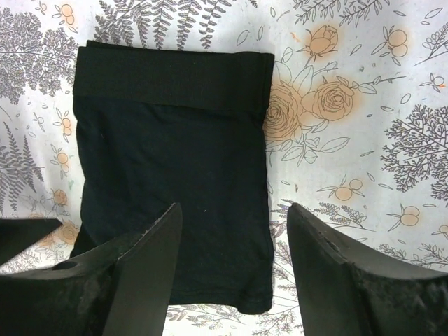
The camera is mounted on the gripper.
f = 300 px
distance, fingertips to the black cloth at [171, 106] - 11.5 cm.
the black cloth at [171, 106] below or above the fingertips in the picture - Above.
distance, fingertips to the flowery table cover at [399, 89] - 13.6 cm.
